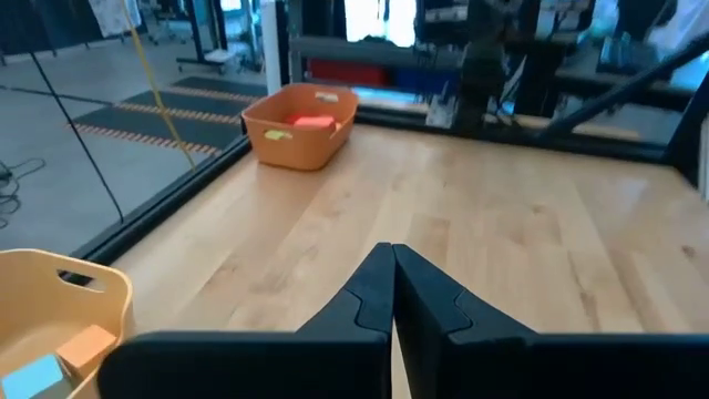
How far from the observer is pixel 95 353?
0.263 meters

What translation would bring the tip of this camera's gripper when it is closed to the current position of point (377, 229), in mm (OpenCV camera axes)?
(15, 15, 341)

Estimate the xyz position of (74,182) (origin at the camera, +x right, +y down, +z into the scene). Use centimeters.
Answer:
(-166.4, -12.2, 209.2)

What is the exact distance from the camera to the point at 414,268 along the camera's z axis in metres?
0.087

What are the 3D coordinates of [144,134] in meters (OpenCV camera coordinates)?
(-1.585, -0.509, 2.656)

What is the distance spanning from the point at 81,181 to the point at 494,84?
7.828 feet

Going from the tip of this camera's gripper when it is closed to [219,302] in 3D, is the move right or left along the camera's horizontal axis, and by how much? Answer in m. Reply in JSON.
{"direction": "left", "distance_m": 0.143}

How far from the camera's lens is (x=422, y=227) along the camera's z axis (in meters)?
0.455

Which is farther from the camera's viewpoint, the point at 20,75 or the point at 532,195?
the point at 20,75

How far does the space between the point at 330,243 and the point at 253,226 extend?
0.335ft

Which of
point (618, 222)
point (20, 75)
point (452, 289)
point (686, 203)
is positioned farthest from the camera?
point (20, 75)

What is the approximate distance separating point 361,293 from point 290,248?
352 mm

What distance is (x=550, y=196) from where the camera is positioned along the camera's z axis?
1.728ft

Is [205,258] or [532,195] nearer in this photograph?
[205,258]

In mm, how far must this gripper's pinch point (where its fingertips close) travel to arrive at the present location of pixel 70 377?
285

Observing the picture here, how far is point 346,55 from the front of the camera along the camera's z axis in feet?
7.263

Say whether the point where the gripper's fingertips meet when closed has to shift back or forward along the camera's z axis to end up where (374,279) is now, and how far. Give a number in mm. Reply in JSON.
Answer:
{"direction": "back", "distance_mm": 30}

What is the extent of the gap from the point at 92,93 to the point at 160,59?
1279 mm

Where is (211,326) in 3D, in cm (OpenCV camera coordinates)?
(-13.3, 11.2, 32.4)

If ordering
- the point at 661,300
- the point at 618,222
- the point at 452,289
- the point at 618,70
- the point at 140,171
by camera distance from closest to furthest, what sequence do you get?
the point at 452,289, the point at 661,300, the point at 618,222, the point at 618,70, the point at 140,171

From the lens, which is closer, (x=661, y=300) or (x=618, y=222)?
(x=661, y=300)

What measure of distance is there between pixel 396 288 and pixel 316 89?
2.135 ft

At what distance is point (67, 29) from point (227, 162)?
5.461 m

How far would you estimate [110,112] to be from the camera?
298.5 centimetres

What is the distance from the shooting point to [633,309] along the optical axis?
1.162 ft

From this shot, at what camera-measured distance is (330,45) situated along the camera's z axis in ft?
7.244

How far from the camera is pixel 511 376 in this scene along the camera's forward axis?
0.132 feet
